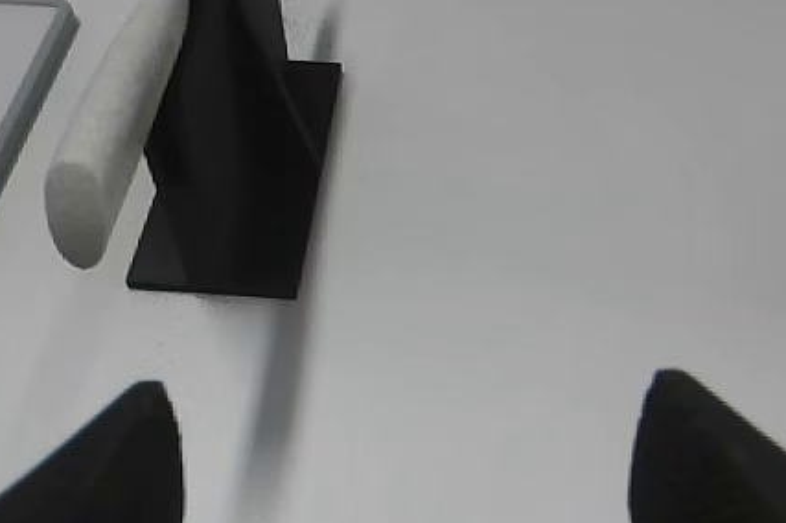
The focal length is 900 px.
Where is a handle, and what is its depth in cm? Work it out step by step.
Location: (122, 81)
Edges: (80, 94), (152, 121)
Span in the image = sqrt((152 - 80)^2 + (121 - 94)^2) = 77 px
Real span: about 2.3 cm
Depth = focal length * real span / span in the image = 900 * 2.3 / 77 = 26.9 cm
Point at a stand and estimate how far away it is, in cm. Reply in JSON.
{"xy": [243, 131], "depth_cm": 40.6}
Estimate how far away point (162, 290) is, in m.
0.416
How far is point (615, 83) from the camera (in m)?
0.502
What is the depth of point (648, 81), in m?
0.502
